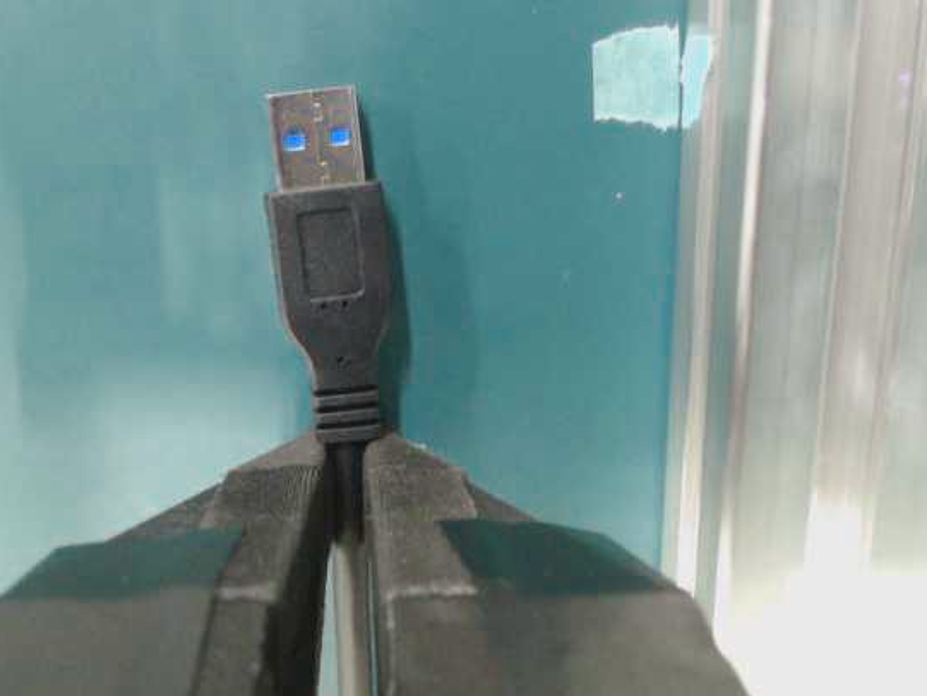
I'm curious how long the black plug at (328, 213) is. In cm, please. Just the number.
4.0
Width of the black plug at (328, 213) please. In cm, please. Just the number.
1.3
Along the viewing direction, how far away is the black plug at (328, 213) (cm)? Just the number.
12.7
